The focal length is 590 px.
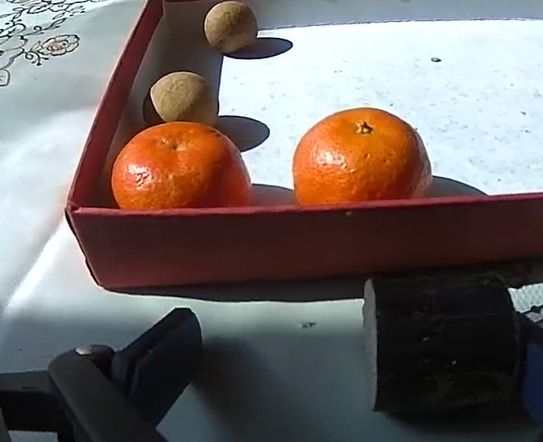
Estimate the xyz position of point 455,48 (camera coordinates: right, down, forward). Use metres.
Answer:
(0.093, -0.088, 0.280)

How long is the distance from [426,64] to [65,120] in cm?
17.5

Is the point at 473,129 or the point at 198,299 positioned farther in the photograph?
the point at 473,129

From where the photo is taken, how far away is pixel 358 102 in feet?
0.822

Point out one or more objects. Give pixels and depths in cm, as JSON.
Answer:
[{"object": "red tray", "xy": [447, 232], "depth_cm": 16.0}]

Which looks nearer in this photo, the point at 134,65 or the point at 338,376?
the point at 338,376

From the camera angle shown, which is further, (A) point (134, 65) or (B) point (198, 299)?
(A) point (134, 65)

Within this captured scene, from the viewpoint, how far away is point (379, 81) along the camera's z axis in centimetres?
26.1

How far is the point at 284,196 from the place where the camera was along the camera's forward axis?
0.208 meters

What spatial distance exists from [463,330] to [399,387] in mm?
19

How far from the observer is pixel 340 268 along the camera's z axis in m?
0.171

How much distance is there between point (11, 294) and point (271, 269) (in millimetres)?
89

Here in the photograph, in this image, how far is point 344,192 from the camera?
6.61 inches

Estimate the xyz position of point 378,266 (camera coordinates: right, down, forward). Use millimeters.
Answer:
(31, 13, 171)

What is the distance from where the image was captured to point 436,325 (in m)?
0.126

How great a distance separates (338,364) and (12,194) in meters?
0.147

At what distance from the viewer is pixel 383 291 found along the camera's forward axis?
13.4 centimetres

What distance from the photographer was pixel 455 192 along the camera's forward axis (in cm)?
20.5
